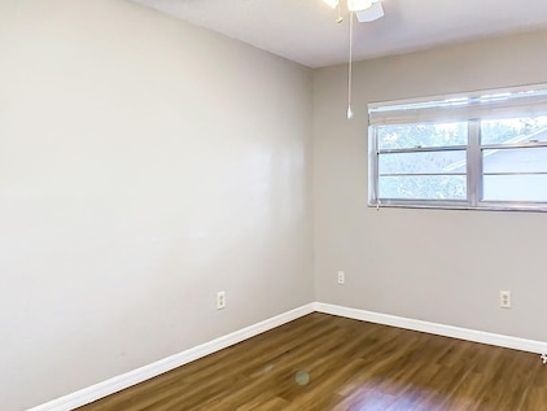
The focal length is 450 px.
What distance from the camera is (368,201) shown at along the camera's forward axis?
3988 millimetres

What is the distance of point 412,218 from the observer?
12.2 feet

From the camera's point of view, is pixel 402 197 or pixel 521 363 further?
pixel 402 197

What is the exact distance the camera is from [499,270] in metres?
3.29

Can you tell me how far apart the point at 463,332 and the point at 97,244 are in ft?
9.05

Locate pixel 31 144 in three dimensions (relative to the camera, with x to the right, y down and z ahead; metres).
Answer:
(-1.24, -0.32, 2.40)

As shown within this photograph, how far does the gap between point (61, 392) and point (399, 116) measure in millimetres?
3104

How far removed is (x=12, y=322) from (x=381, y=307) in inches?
109

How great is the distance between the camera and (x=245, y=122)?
11.8ft

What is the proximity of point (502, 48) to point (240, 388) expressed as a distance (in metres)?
3.04

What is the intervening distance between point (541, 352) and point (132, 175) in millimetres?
3084

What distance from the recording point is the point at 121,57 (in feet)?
9.09

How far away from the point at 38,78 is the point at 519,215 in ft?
10.6

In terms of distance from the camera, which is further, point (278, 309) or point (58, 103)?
point (278, 309)

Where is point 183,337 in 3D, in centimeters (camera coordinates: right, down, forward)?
(-61, 91, 319)

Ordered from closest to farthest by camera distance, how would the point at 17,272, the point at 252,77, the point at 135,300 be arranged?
the point at 17,272, the point at 135,300, the point at 252,77

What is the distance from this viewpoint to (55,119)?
2.49 metres

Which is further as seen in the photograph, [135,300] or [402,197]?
[402,197]

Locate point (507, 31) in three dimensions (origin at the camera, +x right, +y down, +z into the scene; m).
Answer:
(1.72, -1.28, 3.08)

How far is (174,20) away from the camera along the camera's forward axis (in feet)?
10.00

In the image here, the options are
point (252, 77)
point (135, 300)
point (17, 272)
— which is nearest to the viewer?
point (17, 272)

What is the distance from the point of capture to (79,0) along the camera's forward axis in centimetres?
256

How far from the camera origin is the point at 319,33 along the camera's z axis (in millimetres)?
3245
